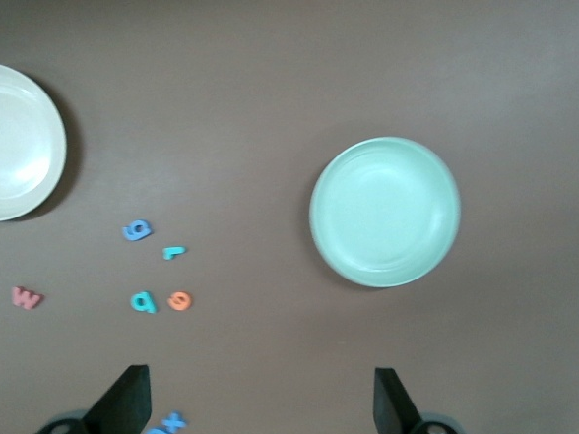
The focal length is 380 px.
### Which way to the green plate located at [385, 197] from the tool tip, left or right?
Right, no doubt.

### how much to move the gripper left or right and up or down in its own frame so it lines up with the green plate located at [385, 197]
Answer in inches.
Move the gripper 5.7 in to the right and 2.9 in up.

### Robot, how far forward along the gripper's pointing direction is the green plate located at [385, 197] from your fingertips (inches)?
Looks like 14.7 in.

